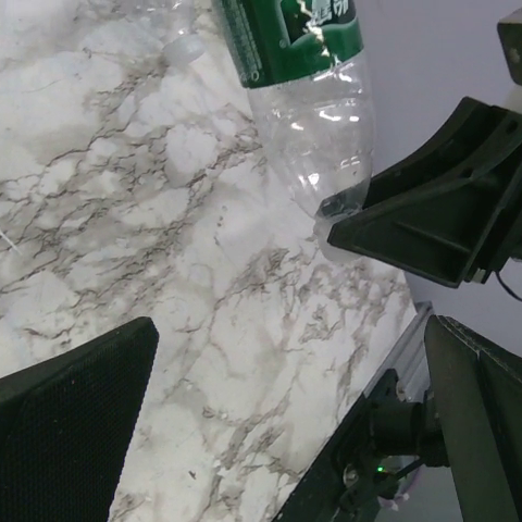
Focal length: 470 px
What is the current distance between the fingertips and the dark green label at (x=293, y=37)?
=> about 12.3 cm
